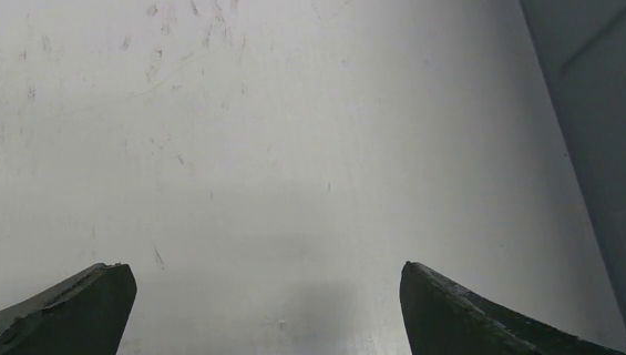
What's the camera's distance to pixel column 424, row 208 (inches)? Answer: Roughly 8.1 inches
Find the distance between pixel column 397, row 211 and the camera. I need it in inches. Answer: Roughly 8.0 inches
Which has the larger distance to the camera, pixel column 565, row 263 or pixel column 106, row 247? Answer: Pixel column 565, row 263
If I'm looking through this camera, how far away is pixel column 228, row 260 (inches)? Answer: Roughly 7.3 inches
Estimate the camera's range to pixel column 204, row 336. I need it in inches. Answer: Roughly 6.8 inches
